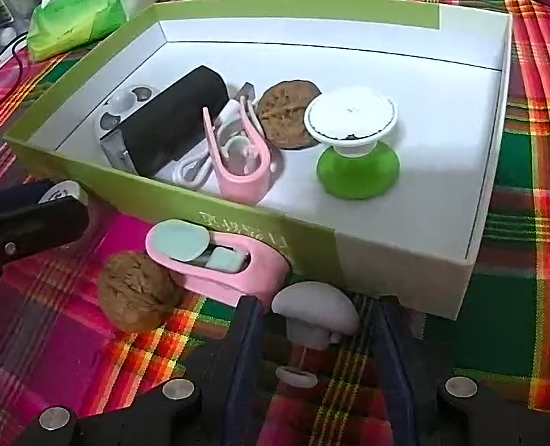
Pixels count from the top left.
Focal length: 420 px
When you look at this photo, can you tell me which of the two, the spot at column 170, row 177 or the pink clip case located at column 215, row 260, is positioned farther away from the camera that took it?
spot at column 170, row 177
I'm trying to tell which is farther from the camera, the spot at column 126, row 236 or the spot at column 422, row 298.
spot at column 126, row 236
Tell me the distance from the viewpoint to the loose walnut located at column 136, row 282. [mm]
133
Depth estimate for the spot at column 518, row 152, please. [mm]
155
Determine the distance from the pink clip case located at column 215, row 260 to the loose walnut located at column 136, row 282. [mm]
28
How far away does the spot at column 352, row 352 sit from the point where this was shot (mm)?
124
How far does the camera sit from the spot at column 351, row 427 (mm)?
110
